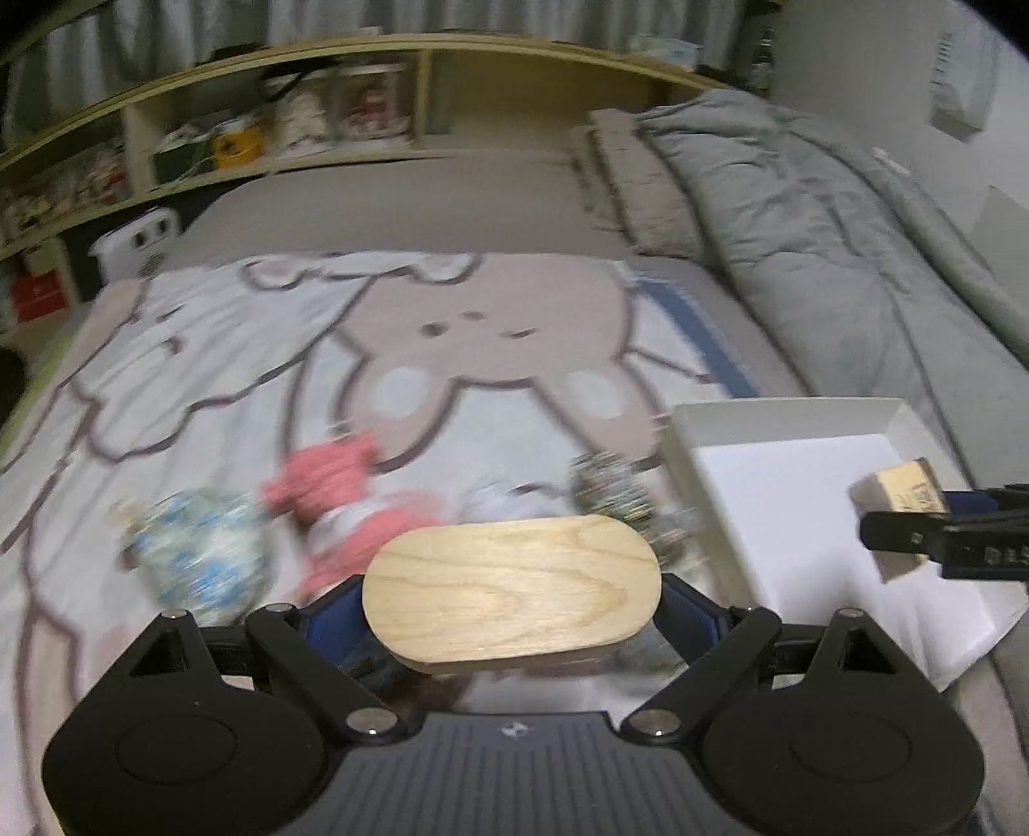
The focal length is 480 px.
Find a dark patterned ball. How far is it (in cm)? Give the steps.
Pixel: (611, 482)
Opposite edges: (571, 474), (653, 500)
Size in the image = sqrt((653 - 571)^2 + (500 - 474)^2) = 86 px
Physical size: about 5.8 cm
Distance from the camera = focal length * physical size / size in the image = 480 * 5.8 / 86 = 32.4 cm
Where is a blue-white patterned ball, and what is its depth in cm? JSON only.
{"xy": [199, 546], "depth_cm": 23.7}
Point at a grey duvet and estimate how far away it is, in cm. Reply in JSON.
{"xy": [802, 213], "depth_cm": 56.2}
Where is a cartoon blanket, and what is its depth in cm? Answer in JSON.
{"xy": [256, 359], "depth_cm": 39.8}
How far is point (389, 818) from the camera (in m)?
0.042
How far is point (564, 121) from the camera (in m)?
1.040
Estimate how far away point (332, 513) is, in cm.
26.4
